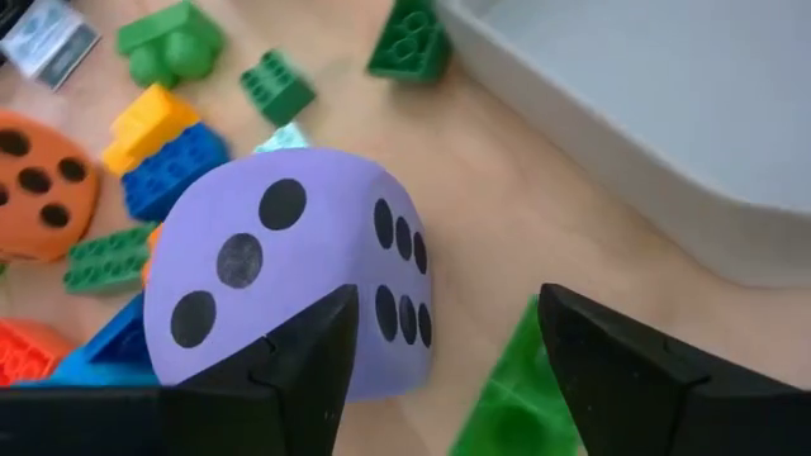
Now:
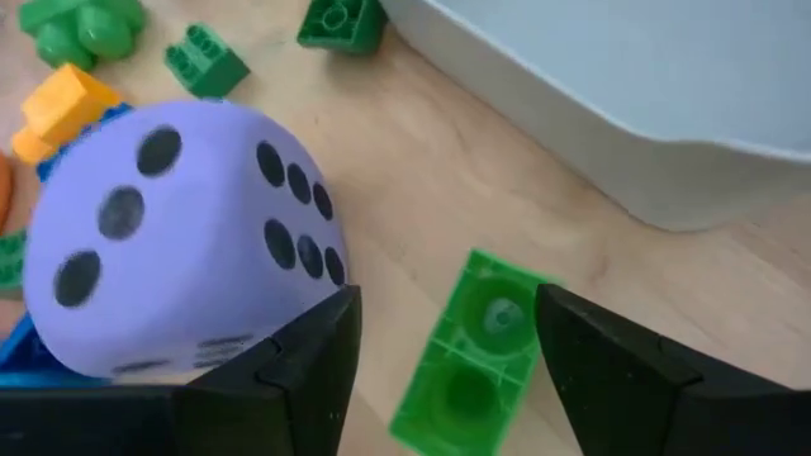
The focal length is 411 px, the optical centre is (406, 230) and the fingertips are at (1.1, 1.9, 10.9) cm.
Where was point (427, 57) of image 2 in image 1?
[493, 92]
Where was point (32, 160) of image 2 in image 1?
[118, 170]
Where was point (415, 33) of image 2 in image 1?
[484, 72]
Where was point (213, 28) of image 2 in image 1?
[286, 54]
